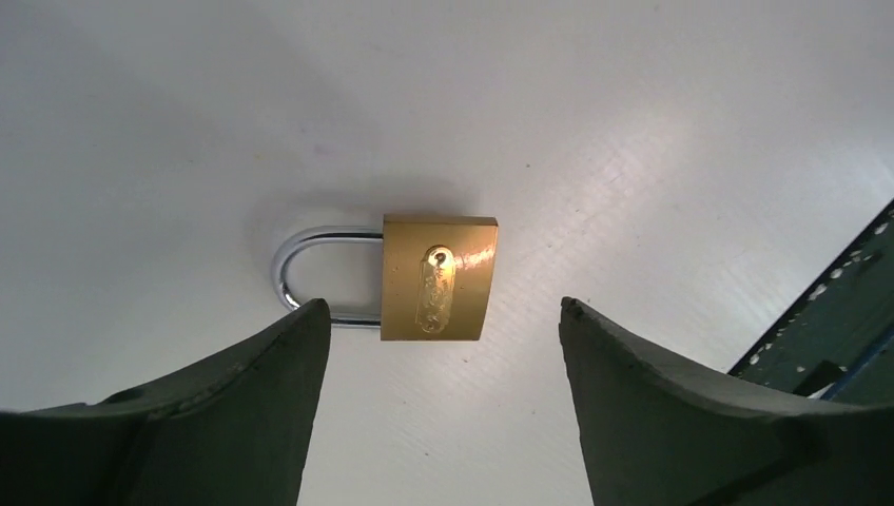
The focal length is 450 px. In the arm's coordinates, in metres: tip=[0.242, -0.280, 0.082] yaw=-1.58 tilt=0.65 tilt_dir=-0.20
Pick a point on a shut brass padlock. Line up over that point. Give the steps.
Shut brass padlock: pixel (439, 277)
Spot straight below the gripper: (427, 262)
Offset right in the picture ≈ 0.005 m
Offset up in the picture ≈ -0.008 m
Picture right, in the arm's axes = (cos(yaw), sin(yaw)) = (cos(-1.58), sin(-1.58)) = (-0.009, -1.000)
Picture up, in the arm's axes = (-sin(yaw), cos(yaw)) = (1.000, -0.009)
Move = offset right * picture right + offset up * picture up = 0.005 * (-0.009, -1.000) + (-0.008) * (1.000, -0.009) = (-0.008, -0.005) m
Target = tip + move = (0.242, -0.280) + (-0.008, -0.005) = (0.234, -0.285) m
Distance to move = sqrt((-0.008)^2 + (-0.005)^2) = 0.009 m
Lined up before the move (within 0.02 m)? 0.009 < 0.02, so yes
